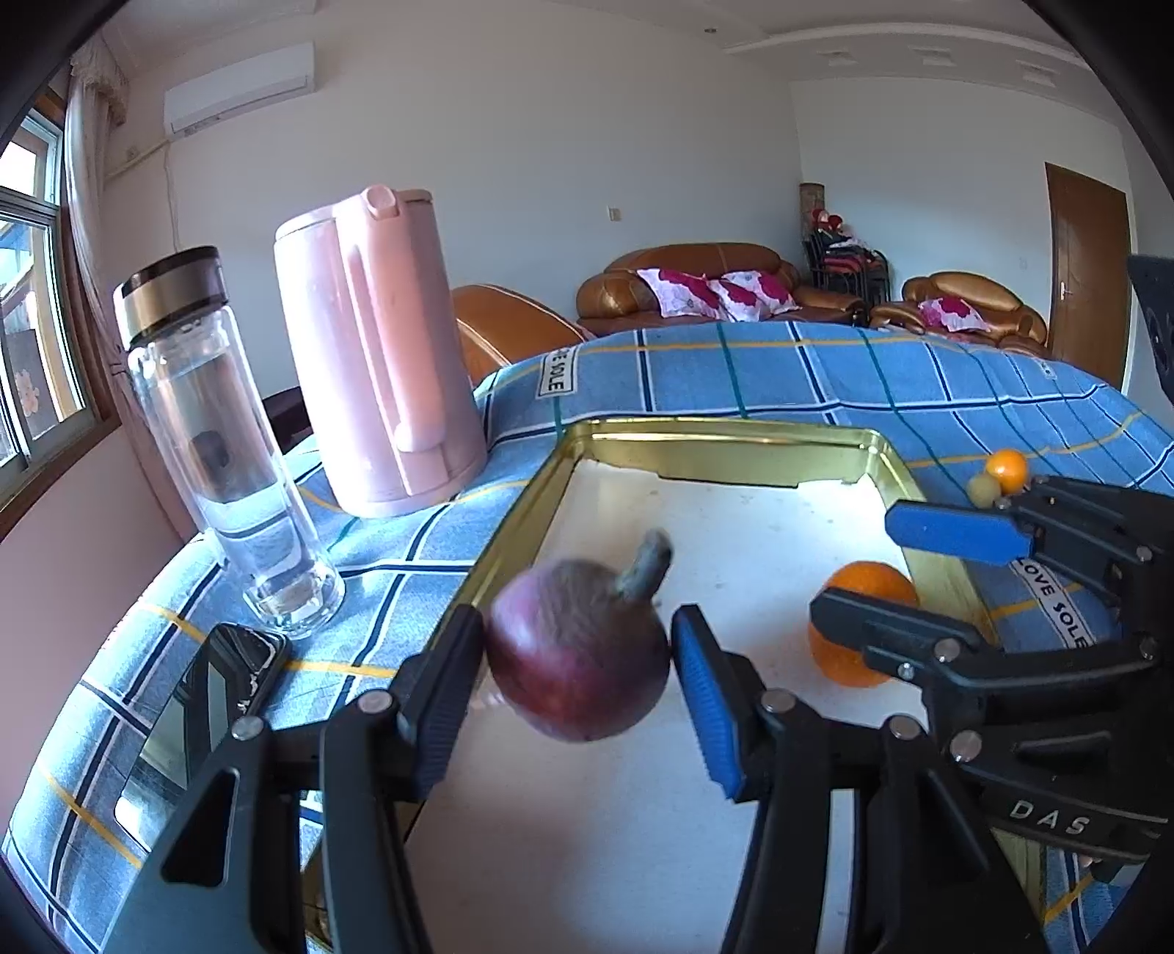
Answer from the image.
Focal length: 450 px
object width the purple fruit (centimeters)	4.3
the tall pink plastic kettle camera range (centimeters)	20.6
the purple fruit depth value (centimeters)	9.6
the gold-rimmed rectangular metal tray near [764, 459] vs the stubby grey stem closest	stubby grey stem
